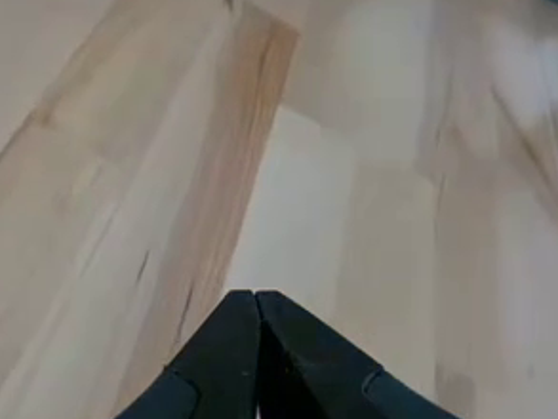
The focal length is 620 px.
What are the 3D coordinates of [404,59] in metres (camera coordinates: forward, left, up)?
(0.394, -0.076, 0.092)

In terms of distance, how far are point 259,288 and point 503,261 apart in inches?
5.74

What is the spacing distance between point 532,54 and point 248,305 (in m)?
0.468

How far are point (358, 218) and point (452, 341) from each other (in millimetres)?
65

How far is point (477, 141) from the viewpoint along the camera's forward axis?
1.237ft

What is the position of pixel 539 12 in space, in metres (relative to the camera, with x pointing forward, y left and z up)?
(0.565, -0.223, 0.171)

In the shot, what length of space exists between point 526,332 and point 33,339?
220 millimetres

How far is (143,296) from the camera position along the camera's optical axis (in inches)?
8.04

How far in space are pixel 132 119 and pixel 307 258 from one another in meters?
0.091

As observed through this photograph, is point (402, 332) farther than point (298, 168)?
No

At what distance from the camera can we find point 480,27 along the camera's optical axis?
0.482 meters

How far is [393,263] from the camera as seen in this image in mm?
278

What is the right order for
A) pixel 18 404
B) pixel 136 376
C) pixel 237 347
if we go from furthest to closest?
pixel 136 376
pixel 18 404
pixel 237 347

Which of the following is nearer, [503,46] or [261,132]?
[261,132]

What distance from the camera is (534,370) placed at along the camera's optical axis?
0.927 ft

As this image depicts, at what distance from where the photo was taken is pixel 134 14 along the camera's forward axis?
29.1 centimetres

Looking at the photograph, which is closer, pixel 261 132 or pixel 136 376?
pixel 136 376

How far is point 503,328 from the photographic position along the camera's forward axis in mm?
289

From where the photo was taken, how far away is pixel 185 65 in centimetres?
28.6

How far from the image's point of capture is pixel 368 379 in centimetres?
7.2

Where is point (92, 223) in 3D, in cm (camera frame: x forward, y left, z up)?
(21.0, 6.6, -0.5)

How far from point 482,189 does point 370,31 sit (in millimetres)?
122

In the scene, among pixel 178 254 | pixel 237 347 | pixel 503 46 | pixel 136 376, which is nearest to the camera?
pixel 237 347
